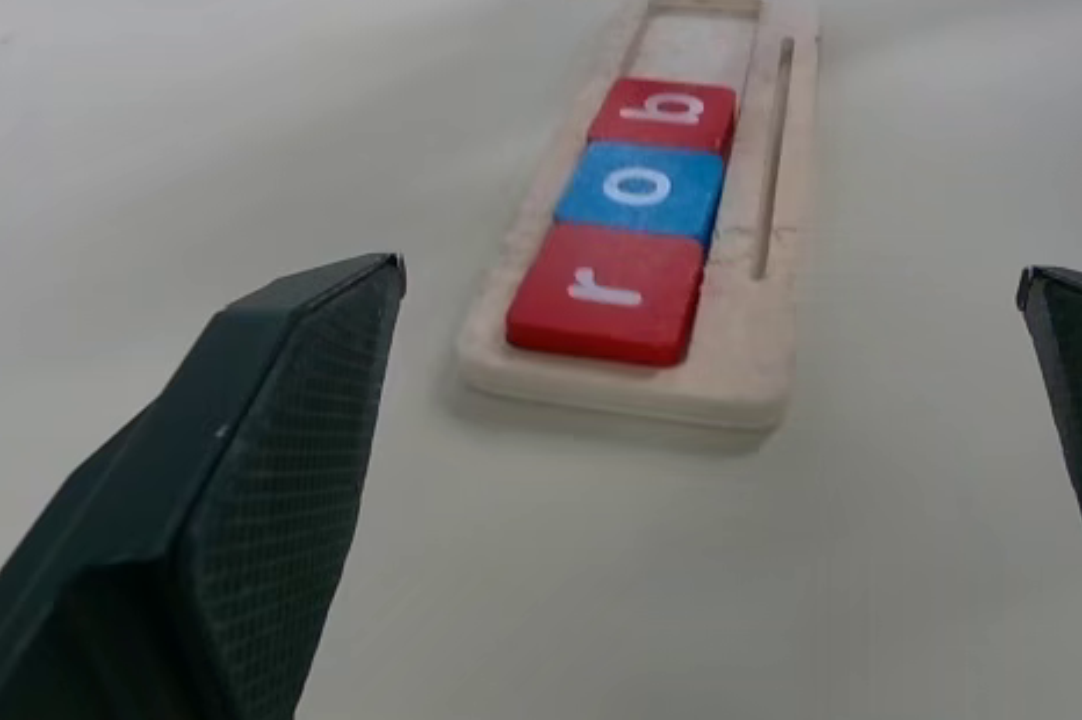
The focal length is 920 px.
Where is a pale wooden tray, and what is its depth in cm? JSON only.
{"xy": [732, 382], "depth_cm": 14.4}
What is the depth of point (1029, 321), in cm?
10.3
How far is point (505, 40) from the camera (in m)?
0.28
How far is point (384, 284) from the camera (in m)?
0.10
